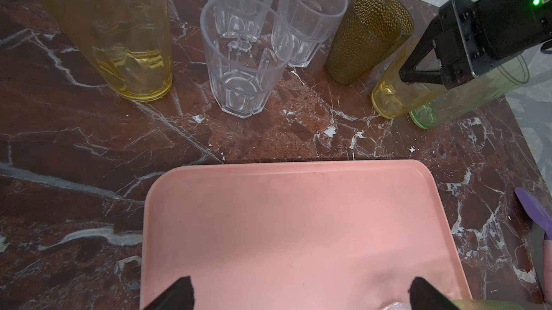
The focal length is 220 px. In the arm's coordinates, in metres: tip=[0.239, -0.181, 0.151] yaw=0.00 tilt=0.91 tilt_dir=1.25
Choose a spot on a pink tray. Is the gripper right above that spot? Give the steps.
Pink tray: pixel (301, 244)
Spot straight below the gripper: (247, 276)
Gap right in the picture ≈ 0.057 m
Gap up in the picture ≈ 0.029 m
Picture right, in the arm's axes = (cos(yaw), sin(yaw)) = (cos(0.00), sin(0.00)) = (1.000, 0.000)
Picture up, in the arm's axes = (-sin(yaw), cos(yaw)) = (0.000, 1.000)
Move = gap right × picture right + gap up × picture up = 0.057 × (1.000, 0.000) + 0.029 × (0.000, 1.000) = (0.057, 0.029) m
Goal = tip + move = (0.239, -0.181) + (0.057, 0.029) = (0.296, -0.152) m
Length of the move = √(0.057² + 0.029²) = 0.064 m
Lined up (within 0.02 m)? 0.064 ≥ 0.02, so no
